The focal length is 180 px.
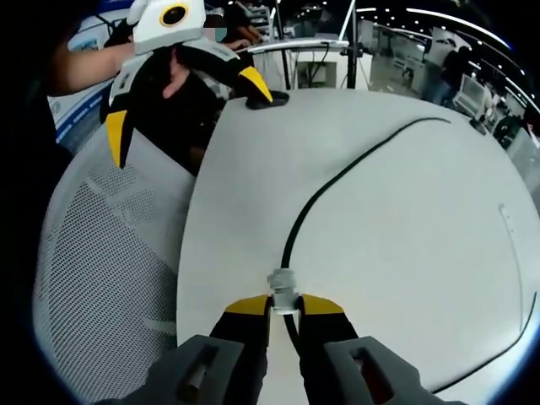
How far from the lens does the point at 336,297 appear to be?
0.465 feet

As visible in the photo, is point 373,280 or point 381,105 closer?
point 373,280

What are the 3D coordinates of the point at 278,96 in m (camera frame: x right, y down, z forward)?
(0.000, -0.250, 0.340)

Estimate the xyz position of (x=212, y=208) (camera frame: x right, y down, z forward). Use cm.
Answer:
(-8.3, -0.1, 21.4)

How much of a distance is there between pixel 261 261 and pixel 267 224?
4.2 cm

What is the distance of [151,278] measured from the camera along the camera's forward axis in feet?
0.562

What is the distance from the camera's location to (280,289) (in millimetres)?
111

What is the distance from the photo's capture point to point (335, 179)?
8.27 inches

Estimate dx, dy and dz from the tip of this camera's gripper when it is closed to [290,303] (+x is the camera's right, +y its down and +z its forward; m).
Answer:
(0.004, 0.000, -0.020)

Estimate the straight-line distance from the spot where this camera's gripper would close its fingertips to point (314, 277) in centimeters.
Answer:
4.2

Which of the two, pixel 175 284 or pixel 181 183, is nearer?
pixel 175 284

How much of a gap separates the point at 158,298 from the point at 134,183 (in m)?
0.159

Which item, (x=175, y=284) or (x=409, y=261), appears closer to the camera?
(x=409, y=261)

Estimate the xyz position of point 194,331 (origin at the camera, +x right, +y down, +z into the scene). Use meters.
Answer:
(-0.083, 0.121, 0.133)

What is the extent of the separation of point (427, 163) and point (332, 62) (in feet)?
5.903

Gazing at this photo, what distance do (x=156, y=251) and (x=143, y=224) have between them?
0.135 ft

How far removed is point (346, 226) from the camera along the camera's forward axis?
18.0 centimetres

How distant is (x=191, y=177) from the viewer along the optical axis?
0.898ft

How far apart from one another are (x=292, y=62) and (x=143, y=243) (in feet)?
5.708

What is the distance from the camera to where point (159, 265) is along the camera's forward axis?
187 mm

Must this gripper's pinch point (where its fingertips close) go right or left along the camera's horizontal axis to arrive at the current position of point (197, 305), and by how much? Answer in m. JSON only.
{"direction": "left", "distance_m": 0.086}

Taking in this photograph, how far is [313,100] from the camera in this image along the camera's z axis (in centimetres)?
35.9

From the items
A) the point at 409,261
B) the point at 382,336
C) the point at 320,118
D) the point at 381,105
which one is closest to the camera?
the point at 382,336

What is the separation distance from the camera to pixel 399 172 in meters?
0.213

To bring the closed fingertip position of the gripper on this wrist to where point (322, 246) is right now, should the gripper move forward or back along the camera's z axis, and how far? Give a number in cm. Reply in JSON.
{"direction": "forward", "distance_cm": 4.6}

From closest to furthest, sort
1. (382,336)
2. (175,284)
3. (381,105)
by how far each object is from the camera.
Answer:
(382,336) < (175,284) < (381,105)
